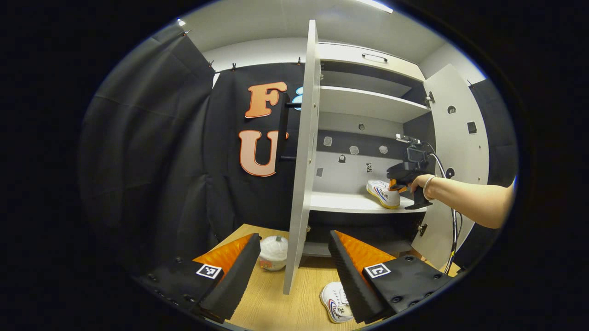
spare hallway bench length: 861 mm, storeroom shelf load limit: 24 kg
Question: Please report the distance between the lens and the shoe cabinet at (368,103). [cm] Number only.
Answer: 46.5

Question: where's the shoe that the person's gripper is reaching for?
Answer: on a white cabinet shelf

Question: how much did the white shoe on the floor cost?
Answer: can't tell from the photo

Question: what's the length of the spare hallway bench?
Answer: 861 mm

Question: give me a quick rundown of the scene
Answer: Fisheye view of an open white cabinet with shelves, with black fabric hung on the wall to the left and big orange letters on it. An arm reaches in from the right with a handheld gripper at a white shoe, and another white shoe is on the wood-look floor. Two black gripper fingers with orange inserts and square markers show at the bottom.

